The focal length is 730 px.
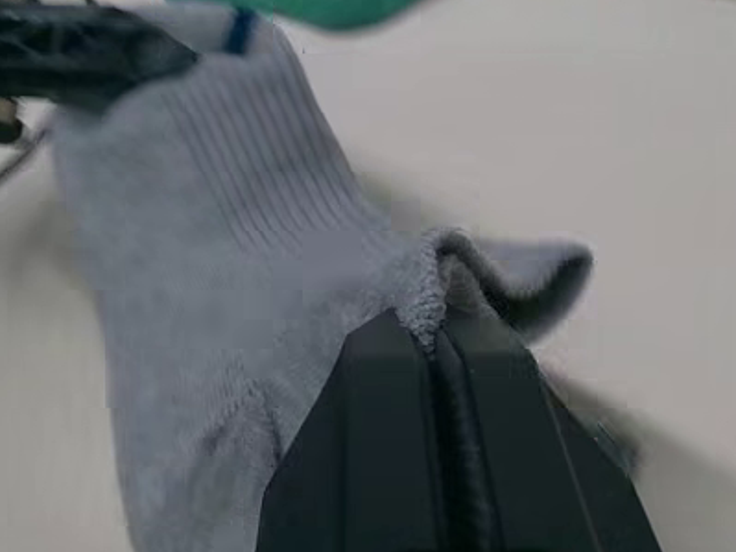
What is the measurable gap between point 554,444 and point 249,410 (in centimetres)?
6.1

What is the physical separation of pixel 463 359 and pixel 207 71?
134 mm

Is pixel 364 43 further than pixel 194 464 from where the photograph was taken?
Yes

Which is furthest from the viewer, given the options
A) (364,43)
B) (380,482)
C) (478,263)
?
(364,43)

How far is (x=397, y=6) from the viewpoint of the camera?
0.360m

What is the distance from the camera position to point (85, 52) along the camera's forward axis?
7.78 inches

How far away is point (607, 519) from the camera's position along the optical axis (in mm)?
63

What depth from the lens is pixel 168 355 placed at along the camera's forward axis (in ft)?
0.468

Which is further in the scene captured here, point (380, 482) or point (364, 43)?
point (364, 43)

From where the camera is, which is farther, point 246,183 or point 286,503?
point 246,183

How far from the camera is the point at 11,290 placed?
300mm

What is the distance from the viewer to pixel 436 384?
79 mm

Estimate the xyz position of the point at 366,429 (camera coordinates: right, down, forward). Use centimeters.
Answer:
(0.0, 1.4, 6.6)

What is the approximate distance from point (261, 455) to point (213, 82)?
0.346 feet

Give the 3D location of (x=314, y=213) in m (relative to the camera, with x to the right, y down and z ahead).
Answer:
(-0.013, -0.015, 0.170)

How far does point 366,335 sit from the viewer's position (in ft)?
0.275

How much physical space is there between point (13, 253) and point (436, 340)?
28.4 cm

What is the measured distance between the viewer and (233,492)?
0.355ft

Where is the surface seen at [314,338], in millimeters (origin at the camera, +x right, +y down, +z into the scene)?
(-9, 10, 117)

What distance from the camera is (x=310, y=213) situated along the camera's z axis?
17.0 centimetres

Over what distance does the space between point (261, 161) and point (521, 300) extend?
87 millimetres

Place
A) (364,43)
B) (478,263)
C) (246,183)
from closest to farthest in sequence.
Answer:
(478,263)
(246,183)
(364,43)

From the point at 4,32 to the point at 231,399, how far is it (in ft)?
0.482
